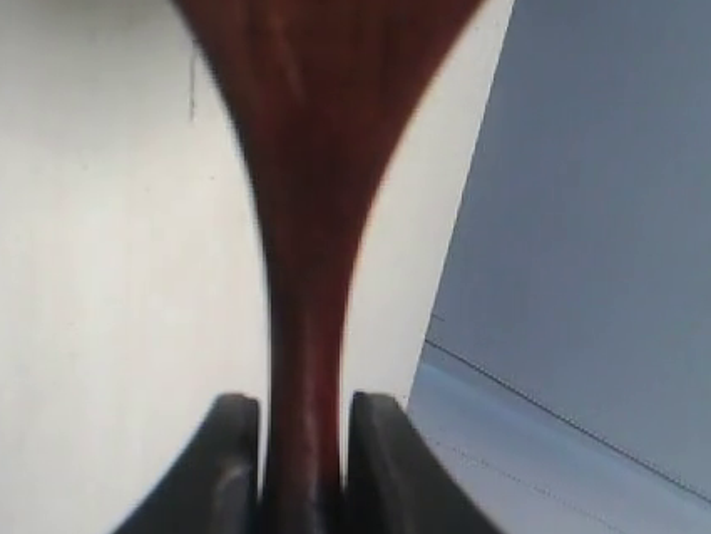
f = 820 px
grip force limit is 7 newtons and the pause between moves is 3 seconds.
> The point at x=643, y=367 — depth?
~867 millimetres
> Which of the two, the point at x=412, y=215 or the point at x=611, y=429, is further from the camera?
the point at x=611, y=429
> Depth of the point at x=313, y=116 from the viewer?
~82 millimetres
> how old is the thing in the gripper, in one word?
unknown
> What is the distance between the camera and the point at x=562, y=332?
~892 millimetres
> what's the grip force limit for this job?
7 newtons
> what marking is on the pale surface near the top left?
a thin dark vertical line
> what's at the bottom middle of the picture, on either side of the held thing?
those are the two dark, blurry fingers of the gripper.
